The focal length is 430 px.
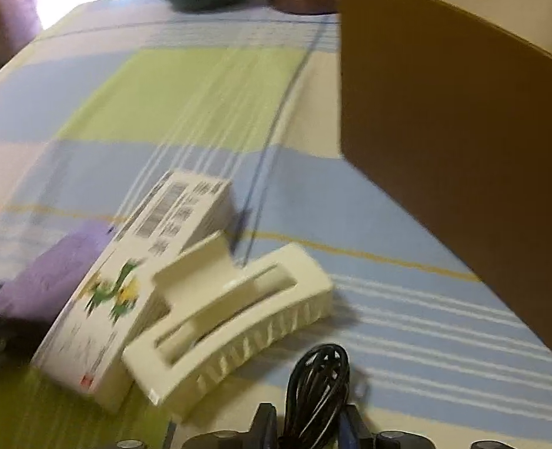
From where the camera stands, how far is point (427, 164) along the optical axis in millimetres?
195

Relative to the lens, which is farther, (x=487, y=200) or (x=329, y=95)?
(x=329, y=95)

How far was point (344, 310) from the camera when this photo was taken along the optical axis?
19.2cm

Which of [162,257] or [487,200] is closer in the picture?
[487,200]

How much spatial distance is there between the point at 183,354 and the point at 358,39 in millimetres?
158

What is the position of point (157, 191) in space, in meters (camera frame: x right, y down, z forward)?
(-0.060, -0.018, 0.222)

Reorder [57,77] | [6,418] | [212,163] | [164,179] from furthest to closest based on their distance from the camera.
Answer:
[57,77]
[212,163]
[164,179]
[6,418]

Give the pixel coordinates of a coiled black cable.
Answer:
(314, 392)

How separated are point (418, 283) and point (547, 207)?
75mm

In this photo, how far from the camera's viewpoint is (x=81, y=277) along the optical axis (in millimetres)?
201

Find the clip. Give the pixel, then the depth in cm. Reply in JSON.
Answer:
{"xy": [231, 309], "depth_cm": 17.3}

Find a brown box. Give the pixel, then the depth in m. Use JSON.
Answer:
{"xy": [543, 186], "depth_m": 0.137}

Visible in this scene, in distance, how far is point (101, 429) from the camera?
164 millimetres

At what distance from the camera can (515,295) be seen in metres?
0.176

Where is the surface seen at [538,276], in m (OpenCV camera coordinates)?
(0.107, 0.017, 0.157)

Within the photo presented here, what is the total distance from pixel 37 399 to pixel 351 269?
163 millimetres

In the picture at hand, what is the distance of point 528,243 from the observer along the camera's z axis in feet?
0.514

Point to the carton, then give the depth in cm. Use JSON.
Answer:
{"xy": [131, 280], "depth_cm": 18.5}

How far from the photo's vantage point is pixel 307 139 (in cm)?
27.7

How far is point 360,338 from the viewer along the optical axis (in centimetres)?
18.2

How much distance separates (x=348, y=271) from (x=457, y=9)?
127 mm
